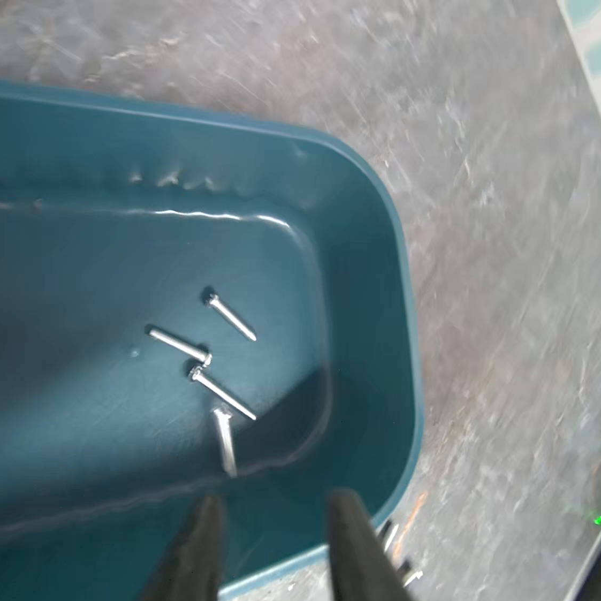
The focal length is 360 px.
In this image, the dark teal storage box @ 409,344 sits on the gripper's right.
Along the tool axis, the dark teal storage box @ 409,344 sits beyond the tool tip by 8 centimeters.
